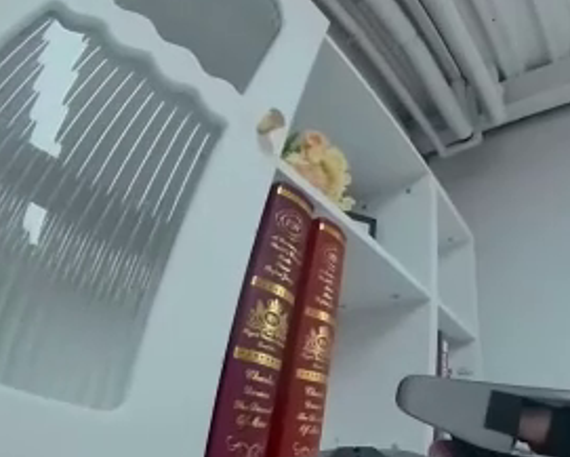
Report the point-to-point distance between the point at 274,401 and the point at 436,30. (Unit: metres) Answer in JSON.
Answer:
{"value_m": 1.584}
Report the point-to-point distance between the point at 467,439 and the point at 356,245. (Unit: metres) Answer in JSON.
Answer:
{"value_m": 0.337}
Report the point-to-point distance between the point at 202,13 and the point at 289,1. (Unit: metres) Answer in JSON.
Answer:
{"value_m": 0.179}
camera to the point at 467,439 distance pls
(Unit: metres) Answer in JSON.
Answer:
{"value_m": 0.108}
